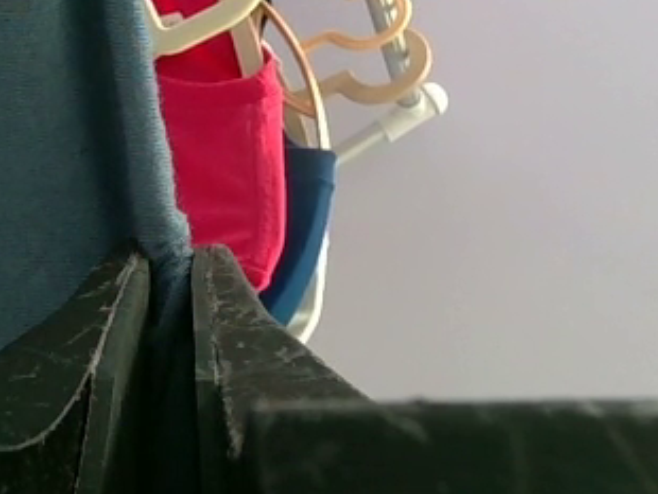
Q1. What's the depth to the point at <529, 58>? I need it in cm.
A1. 77.8 cm

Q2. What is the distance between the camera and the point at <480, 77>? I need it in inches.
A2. 30.8 in

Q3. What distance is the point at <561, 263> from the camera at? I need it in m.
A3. 0.736 m

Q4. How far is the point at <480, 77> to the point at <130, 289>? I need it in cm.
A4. 70.7 cm

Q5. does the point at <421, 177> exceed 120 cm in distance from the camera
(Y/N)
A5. N

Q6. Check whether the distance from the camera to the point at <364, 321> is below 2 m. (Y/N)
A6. Y

